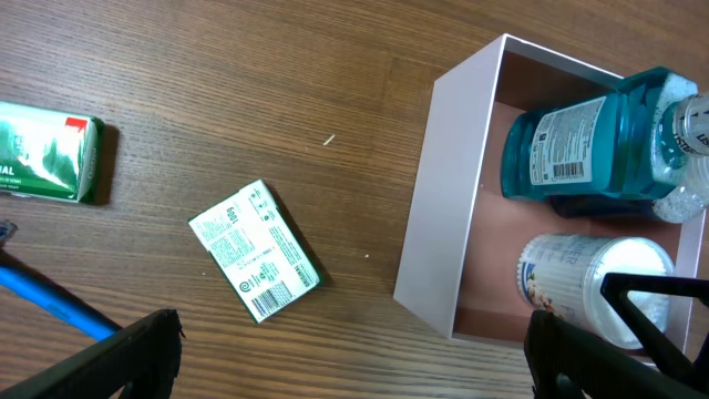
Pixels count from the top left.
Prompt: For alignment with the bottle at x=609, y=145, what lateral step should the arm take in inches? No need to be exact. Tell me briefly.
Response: Should be 6 in right.

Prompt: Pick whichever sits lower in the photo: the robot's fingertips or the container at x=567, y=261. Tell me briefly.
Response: In the photo, the robot's fingertips appear lower than the container at x=567, y=261.

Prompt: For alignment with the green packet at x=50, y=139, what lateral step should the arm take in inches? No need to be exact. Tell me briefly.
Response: Should be 7 in left.

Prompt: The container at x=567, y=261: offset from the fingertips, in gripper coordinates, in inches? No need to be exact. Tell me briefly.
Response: It's 6 in right, 4 in down and 6 in forward.

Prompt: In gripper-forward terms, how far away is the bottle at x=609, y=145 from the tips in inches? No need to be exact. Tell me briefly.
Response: 6 in along the approach axis.

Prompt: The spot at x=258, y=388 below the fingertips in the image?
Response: Yes.

